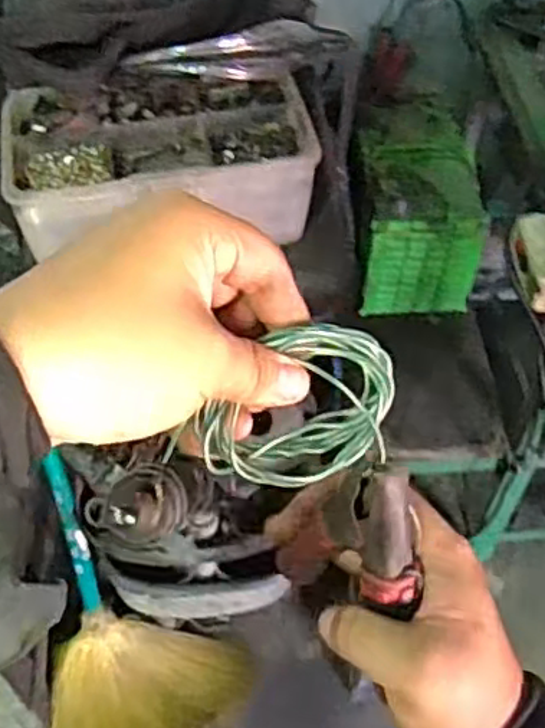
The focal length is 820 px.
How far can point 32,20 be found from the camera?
74.9 cm

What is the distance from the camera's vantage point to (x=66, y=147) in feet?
2.438

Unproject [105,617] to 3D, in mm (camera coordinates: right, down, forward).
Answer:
(-246, 371, 1274)

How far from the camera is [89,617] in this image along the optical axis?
1.260 m

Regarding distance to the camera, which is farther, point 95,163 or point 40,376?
point 95,163

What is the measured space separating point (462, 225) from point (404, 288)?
0.163 m

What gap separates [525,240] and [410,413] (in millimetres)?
341

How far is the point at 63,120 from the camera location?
745mm

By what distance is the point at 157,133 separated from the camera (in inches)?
29.94

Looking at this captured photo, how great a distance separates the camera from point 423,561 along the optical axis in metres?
0.341

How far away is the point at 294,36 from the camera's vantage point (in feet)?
2.573

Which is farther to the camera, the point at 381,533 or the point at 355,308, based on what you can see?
the point at 355,308

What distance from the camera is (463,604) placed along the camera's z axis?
0.333 meters

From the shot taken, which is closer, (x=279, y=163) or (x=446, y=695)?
(x=446, y=695)

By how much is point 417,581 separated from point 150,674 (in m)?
1.072

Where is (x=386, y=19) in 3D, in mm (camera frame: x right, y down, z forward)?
(172, -519, 1183)

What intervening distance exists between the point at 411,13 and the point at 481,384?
1.862 ft

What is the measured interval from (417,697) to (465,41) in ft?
3.716

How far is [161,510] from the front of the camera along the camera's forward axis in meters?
0.273

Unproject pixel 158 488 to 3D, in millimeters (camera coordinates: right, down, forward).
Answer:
(-37, 40, 273)

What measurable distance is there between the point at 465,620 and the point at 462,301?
97.9cm

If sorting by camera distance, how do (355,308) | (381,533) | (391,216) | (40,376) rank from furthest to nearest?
(355,308)
(391,216)
(381,533)
(40,376)

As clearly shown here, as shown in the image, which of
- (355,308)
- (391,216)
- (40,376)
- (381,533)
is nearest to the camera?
(40,376)
